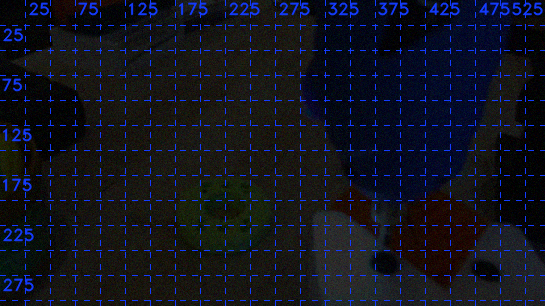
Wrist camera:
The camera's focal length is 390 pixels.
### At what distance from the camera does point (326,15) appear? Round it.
8 cm

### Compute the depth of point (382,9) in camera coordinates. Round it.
8 cm

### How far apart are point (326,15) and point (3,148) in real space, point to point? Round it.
30 cm

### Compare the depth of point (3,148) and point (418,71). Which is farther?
Point (3,148)

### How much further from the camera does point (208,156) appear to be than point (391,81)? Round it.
38 cm

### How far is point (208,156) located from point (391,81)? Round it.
39 cm

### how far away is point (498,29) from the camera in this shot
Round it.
8 cm

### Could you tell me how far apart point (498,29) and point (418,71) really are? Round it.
2 cm

